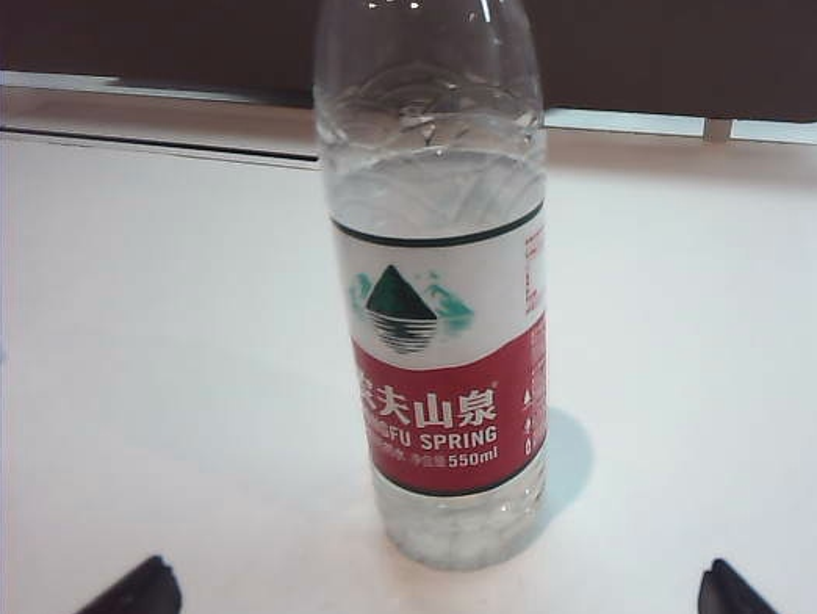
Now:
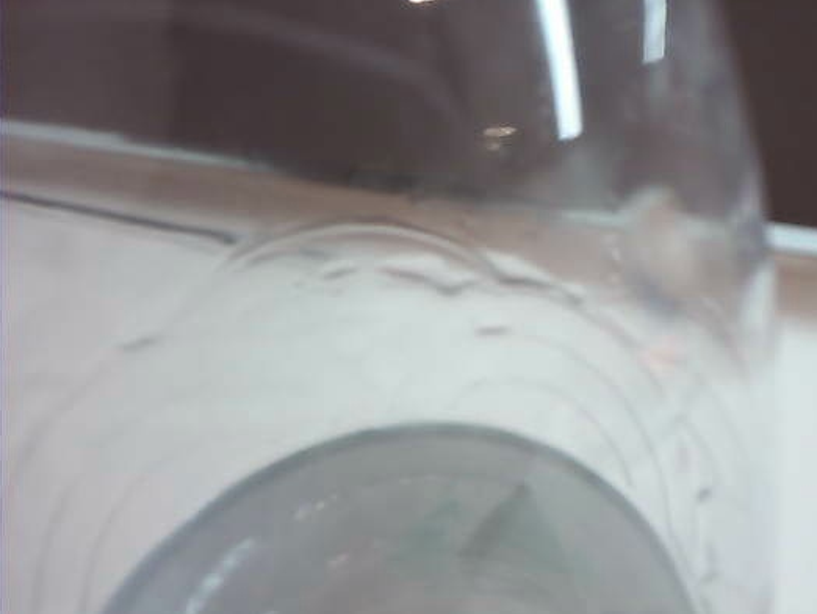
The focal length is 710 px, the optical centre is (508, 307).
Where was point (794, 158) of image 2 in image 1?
[674, 59]
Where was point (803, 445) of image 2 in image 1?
[666, 248]
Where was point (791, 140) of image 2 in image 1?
[670, 45]
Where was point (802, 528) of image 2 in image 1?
[657, 287]
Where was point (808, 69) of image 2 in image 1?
out of view
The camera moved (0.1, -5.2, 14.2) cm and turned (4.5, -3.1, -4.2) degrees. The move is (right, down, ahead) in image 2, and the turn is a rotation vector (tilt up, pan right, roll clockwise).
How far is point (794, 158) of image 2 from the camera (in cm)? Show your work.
Match in image 1: (674, 59)
Lens distortion: small
Corrected for the turn = (674, 59) rotated by (-4.5, 3.1, 4.2) degrees = (726, 131)
Shift in x = 726 - 794 = -68 px
Pixels from centre = 726 - 508 = 218 px
Depth = (focal length × move right - pixels from centre × move ahead) / shift = (710 × 0.1 - 218 × 14.2) / (-68) = (71 - 3095.6) / (-68) = -3024.6 / (-68) = 44.5 cm
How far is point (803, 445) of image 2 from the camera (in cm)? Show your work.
Match in image 1: (666, 248)
Lens distortion: small
Corrected for the turn = (666, 248) rotated by (-4.5, 3.1, 4.2) degrees = (708, 317)
Shift in y = 317 - 445 = -128 px
Pixels from centre = 317 - 307 = 10 px
Depth = (focal length × move down - pixels from centre × move ahead) / shift = (710 × (-5.2) - 10 × 14.2) / (-128) = (-3692 - 142) / (-128) = -3834 / (-128) = 30.0 cm
